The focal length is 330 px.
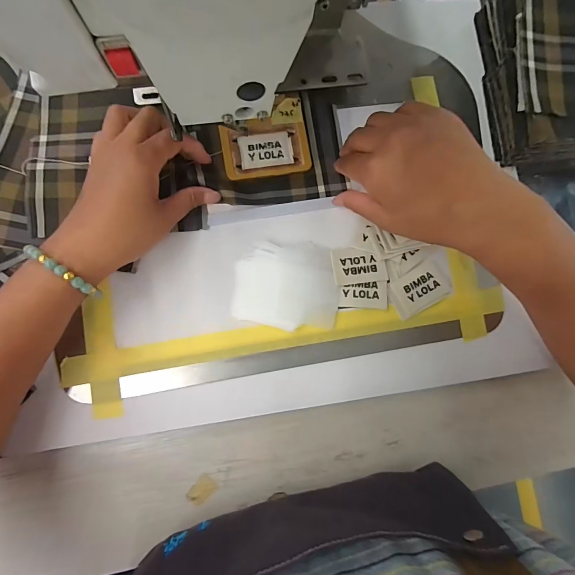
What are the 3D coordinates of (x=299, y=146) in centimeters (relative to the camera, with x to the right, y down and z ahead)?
(1.2, -13.5, 31.5)

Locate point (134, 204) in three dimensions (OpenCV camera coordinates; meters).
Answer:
(-0.114, -0.062, 0.246)

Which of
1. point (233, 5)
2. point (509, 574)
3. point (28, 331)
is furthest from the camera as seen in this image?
point (28, 331)

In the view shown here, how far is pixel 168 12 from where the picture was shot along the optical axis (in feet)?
0.473

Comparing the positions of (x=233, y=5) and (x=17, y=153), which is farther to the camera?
(x=17, y=153)

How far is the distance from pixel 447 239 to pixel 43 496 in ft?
1.290

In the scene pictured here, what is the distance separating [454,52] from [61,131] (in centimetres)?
39.4

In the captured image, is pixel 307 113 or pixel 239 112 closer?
pixel 239 112

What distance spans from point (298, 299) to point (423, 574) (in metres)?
0.199

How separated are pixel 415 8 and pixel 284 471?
0.477 meters

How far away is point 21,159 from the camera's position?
11.55 inches

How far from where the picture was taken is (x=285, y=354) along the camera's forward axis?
0.299 m

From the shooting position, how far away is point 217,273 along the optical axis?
299mm

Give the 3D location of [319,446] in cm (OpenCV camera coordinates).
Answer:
(3.0, 14.7, 30.7)

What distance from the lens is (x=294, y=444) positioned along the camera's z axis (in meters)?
0.306

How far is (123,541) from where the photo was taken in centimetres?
28.4

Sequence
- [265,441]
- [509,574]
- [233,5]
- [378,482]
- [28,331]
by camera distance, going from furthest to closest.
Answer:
[265,441]
[378,482]
[28,331]
[509,574]
[233,5]

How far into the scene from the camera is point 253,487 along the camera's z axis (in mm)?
301

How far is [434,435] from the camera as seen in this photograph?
1.057ft

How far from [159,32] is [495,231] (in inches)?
8.75

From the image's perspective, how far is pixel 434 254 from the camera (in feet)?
1.037

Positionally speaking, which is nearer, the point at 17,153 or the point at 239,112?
the point at 239,112

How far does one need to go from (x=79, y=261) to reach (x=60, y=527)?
23.8cm
